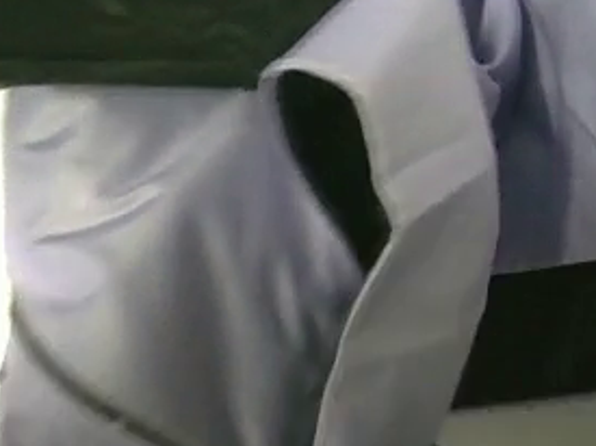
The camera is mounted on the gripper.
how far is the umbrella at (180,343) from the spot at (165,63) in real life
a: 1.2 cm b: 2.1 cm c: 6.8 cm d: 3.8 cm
d
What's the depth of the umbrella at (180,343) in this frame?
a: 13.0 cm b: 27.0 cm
a
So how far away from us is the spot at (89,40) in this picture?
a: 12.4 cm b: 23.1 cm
a
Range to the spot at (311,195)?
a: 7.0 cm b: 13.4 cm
b
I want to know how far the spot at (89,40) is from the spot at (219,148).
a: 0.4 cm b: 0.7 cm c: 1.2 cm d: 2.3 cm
d
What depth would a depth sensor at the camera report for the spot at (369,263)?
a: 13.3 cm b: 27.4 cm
a
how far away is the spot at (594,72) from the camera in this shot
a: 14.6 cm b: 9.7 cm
a
